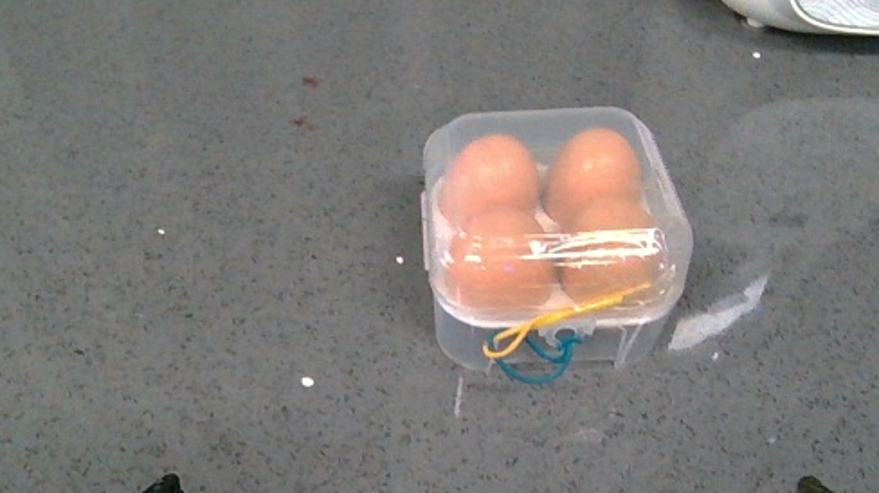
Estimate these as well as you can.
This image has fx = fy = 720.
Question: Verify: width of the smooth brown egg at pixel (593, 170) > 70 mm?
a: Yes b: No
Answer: b: No

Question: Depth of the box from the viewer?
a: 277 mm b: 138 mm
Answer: a: 277 mm

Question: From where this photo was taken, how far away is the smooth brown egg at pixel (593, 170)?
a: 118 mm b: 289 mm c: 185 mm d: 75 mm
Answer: b: 289 mm

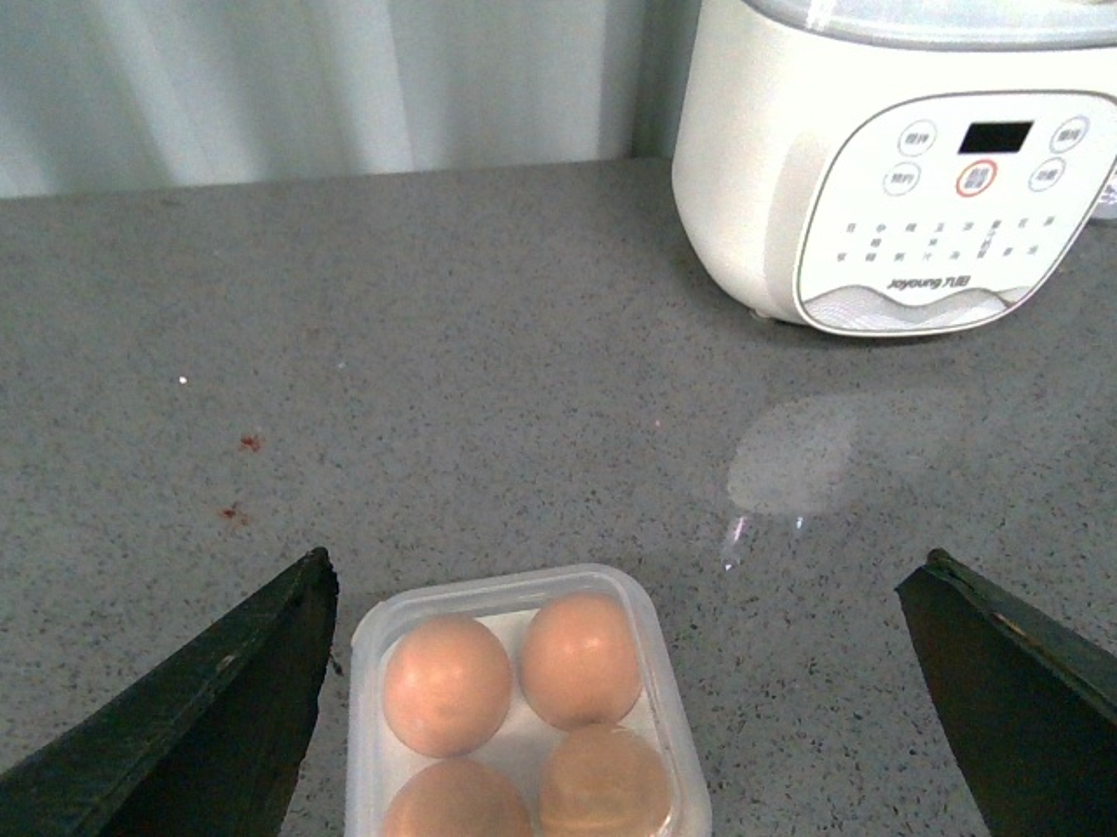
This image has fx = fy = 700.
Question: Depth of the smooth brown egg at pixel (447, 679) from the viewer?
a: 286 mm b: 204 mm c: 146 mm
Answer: b: 204 mm

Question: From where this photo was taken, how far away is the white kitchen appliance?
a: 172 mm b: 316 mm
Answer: b: 316 mm

